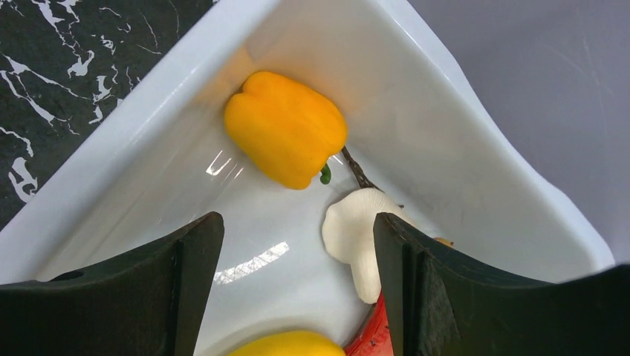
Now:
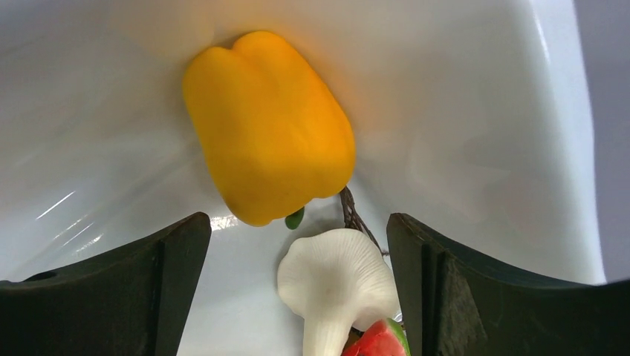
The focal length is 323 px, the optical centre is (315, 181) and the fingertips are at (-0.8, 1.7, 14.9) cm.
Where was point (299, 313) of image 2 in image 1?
[345, 261]
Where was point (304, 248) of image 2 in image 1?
[336, 212]
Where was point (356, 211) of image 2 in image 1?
[366, 177]
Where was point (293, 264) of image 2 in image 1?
[332, 227]
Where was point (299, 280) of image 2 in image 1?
[339, 237]
